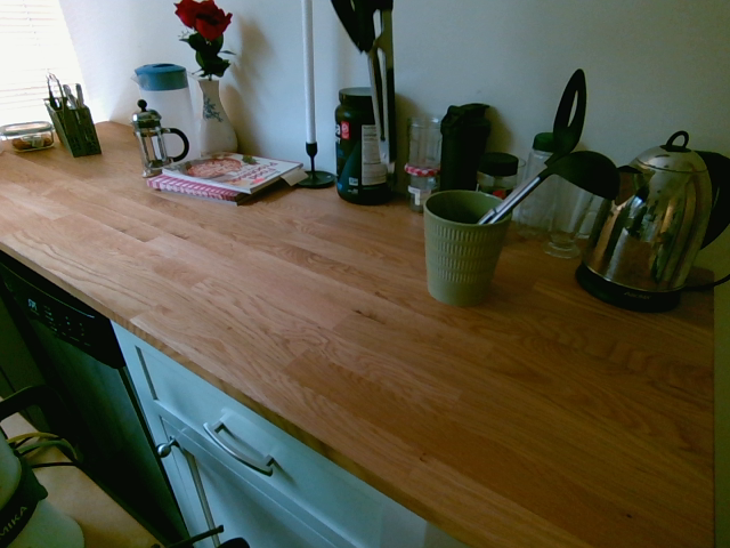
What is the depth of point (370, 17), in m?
0.578
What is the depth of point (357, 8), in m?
0.560
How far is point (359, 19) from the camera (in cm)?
57.0
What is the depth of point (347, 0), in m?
0.559
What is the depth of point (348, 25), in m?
0.584
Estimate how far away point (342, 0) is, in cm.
56.2
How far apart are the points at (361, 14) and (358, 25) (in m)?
0.015
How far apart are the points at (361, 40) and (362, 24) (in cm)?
2.1
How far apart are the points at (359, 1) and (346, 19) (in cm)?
3.4
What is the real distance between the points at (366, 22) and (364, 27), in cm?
0.8
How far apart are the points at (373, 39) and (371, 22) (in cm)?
2.2
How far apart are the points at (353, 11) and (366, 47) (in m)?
0.045
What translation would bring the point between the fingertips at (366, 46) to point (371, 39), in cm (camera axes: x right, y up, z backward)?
0.6, 0.4, 1.0
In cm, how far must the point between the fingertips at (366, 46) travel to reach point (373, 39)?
1.2
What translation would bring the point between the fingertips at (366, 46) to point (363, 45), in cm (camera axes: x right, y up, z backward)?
-0.5, -0.4, 1.2
